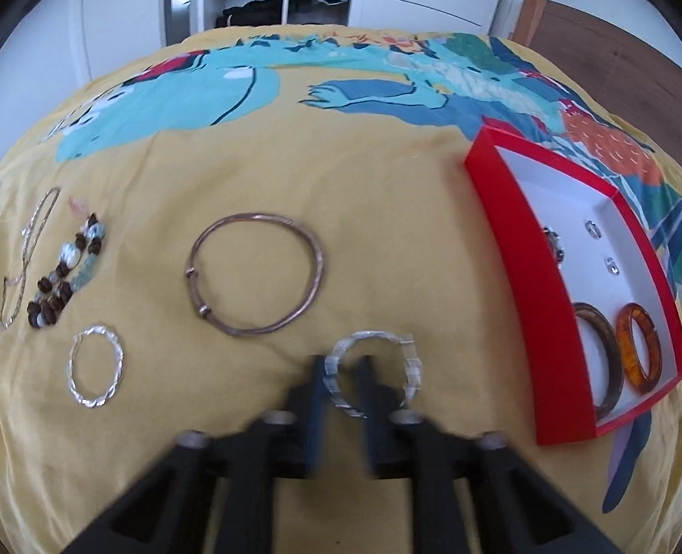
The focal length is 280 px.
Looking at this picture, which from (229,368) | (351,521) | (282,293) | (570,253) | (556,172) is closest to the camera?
(351,521)

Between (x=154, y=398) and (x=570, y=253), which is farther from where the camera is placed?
(x=570, y=253)

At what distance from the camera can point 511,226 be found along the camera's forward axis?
0.137 metres

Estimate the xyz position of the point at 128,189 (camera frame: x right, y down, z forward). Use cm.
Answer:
(-14.5, -6.2, 14.5)

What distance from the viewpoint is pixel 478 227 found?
0.153 metres

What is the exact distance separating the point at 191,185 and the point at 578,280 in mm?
269

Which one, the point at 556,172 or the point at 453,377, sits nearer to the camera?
the point at 453,377

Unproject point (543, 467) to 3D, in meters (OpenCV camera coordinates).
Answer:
(0.094, 0.086, 0.081)

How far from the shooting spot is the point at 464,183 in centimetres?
17.3

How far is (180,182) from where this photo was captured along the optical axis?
153mm

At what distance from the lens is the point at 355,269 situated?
0.436ft

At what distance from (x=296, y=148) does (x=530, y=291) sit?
0.564 ft

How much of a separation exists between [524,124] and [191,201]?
16.37 inches

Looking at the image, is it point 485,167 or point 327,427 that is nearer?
point 327,427

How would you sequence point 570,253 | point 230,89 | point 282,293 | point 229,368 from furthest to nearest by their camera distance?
point 230,89 > point 570,253 > point 282,293 > point 229,368

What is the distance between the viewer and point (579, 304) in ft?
0.426

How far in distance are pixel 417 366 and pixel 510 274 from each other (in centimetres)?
7.8

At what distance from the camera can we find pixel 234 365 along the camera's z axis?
0.103 metres

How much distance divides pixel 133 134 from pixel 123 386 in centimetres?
23.6

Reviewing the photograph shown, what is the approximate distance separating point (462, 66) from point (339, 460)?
0.823 meters

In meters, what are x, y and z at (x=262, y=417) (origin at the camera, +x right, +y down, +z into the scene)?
(-0.024, 0.043, 0.076)

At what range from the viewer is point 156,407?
0.087 m

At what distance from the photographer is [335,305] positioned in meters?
0.122
